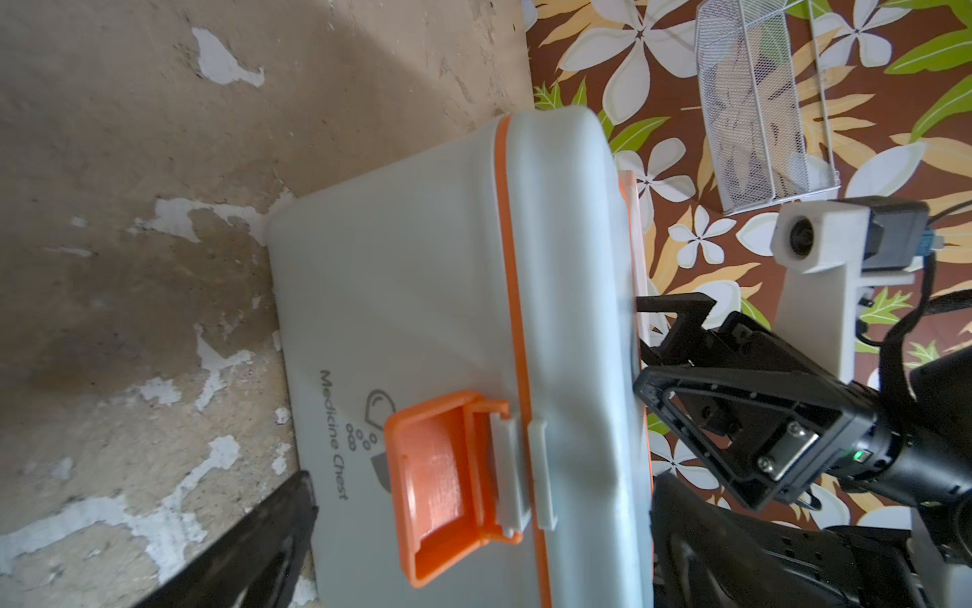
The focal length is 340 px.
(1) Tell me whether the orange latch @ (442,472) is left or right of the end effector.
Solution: left
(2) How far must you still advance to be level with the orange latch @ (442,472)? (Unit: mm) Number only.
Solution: 9
